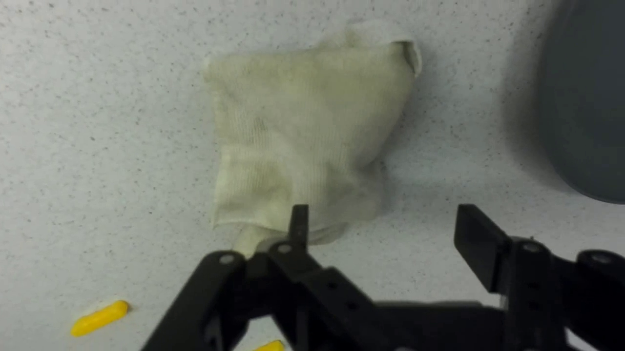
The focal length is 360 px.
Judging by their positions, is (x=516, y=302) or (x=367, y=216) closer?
(x=516, y=302)

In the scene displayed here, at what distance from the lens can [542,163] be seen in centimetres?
29.3

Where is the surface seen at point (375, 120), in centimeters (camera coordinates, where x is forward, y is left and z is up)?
(21.5, -3.7, 3.4)

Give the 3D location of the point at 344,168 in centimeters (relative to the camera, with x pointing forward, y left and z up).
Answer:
(23.7, -2.0, 0.5)

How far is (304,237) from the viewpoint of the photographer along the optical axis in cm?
13.3

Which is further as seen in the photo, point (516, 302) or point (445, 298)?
point (445, 298)

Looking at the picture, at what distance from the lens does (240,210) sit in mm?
272

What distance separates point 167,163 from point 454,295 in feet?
1.004

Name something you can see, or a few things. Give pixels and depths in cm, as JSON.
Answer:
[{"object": "rumpled beige cloth", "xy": [313, 111], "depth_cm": 21.8}, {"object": "speckled counter", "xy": [122, 161], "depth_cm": 25.4}]

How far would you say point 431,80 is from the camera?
0.807 feet

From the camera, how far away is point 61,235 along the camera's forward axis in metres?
0.280

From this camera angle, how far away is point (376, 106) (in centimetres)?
21.0

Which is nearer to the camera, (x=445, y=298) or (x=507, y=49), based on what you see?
(x=507, y=49)

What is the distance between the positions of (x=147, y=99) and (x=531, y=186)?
1.008 ft

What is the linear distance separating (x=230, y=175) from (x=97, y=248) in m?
0.132

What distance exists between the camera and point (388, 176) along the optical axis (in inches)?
11.23

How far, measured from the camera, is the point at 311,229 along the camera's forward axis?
0.265 metres

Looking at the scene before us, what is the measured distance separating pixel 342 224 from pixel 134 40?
195mm
